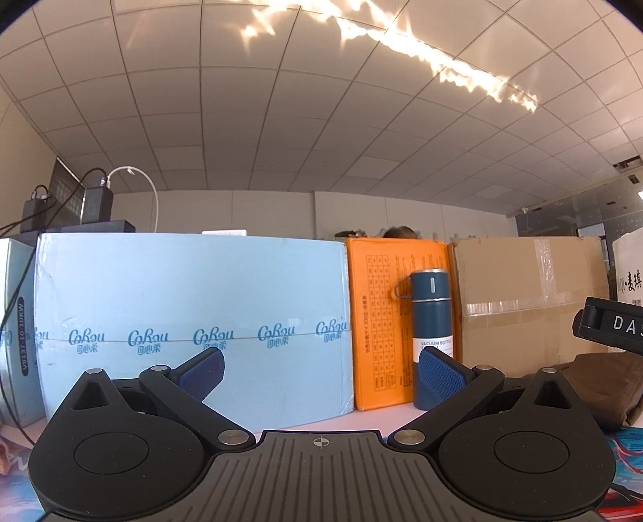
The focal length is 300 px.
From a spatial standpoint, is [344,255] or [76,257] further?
[344,255]

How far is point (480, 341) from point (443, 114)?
278.3cm

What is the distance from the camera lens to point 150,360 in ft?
1.06

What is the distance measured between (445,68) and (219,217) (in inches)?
135.96

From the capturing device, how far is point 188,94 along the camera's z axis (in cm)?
203.6

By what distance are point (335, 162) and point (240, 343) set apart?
3550mm

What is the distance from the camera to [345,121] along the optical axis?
8.811 feet

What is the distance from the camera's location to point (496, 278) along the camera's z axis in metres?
0.49

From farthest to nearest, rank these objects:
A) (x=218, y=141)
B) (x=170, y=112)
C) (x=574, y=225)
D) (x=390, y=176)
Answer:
(x=574, y=225) > (x=390, y=176) > (x=218, y=141) > (x=170, y=112)

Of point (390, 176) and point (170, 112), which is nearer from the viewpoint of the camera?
point (170, 112)

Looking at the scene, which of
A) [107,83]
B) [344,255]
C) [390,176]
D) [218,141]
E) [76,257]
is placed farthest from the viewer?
[390,176]

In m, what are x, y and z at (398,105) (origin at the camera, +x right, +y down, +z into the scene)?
(0.707, -1.585, 2.399)

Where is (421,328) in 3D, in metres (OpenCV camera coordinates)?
(0.154, 0.082, 0.446)

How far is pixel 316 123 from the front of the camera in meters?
2.72

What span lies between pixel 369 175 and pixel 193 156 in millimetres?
2317

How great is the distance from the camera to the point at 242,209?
419.3 centimetres

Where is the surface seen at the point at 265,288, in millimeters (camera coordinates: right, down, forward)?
(-80, 17, 414)

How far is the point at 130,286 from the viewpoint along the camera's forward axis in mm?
327

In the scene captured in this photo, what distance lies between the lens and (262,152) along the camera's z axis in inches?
127.12

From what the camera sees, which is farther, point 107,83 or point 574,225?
point 574,225

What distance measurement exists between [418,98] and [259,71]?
1405 millimetres

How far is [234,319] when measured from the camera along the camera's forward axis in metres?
0.39

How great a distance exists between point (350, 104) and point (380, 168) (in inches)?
56.38
